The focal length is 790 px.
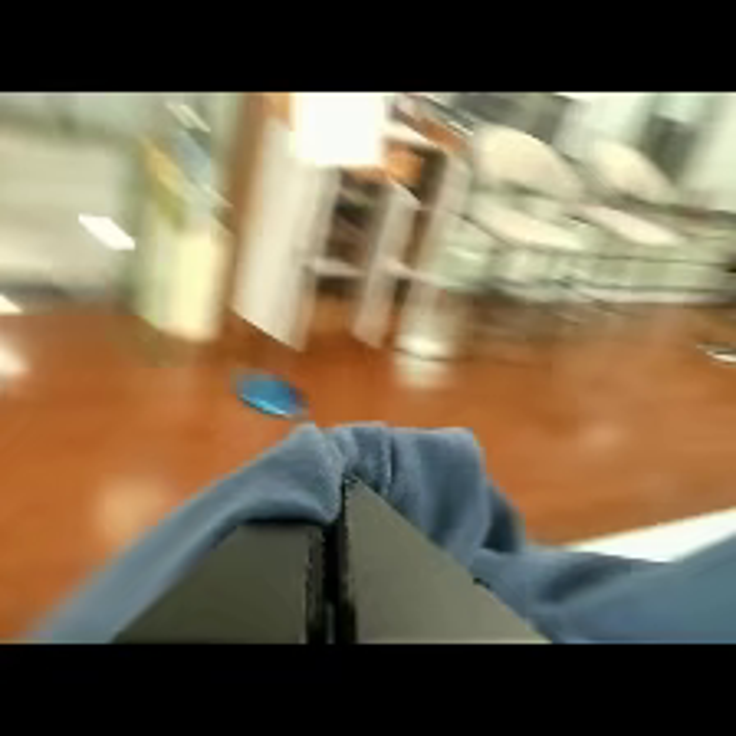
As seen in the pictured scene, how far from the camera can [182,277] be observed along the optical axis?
264.6cm

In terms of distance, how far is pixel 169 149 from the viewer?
248.3 centimetres
